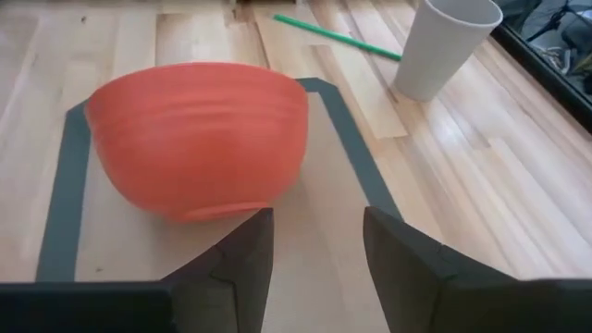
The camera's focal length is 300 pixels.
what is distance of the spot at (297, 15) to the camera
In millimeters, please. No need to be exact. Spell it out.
Four hundred fifty-five millimetres

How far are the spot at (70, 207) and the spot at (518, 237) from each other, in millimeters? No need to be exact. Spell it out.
Four hundred three millimetres

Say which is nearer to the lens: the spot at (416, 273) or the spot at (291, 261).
The spot at (416, 273)

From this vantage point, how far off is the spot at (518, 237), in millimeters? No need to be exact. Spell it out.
Two hundred eighty-four millimetres

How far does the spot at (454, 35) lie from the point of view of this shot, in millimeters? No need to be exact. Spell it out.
Two hundred ninety-one millimetres

